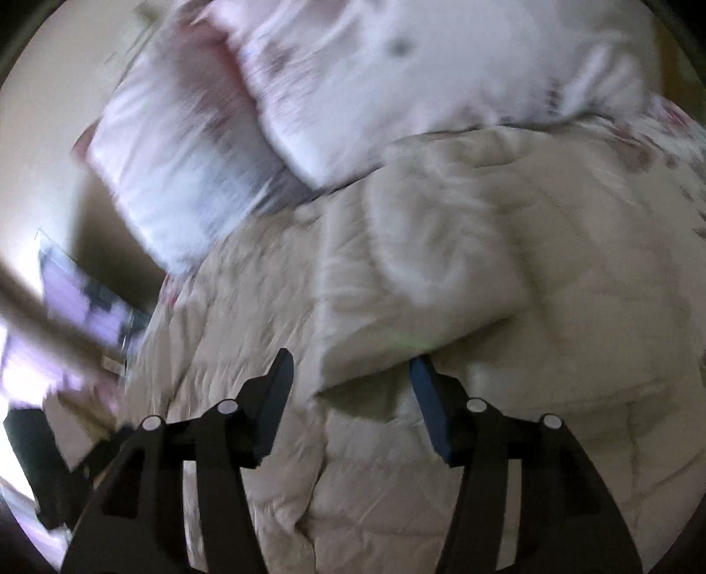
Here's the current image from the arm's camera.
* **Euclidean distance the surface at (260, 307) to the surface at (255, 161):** 20.4 centimetres.
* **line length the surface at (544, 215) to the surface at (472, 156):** 8.1 centimetres.
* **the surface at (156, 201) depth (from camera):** 35.7 centimetres.
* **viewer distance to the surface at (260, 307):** 24.4 centimetres.
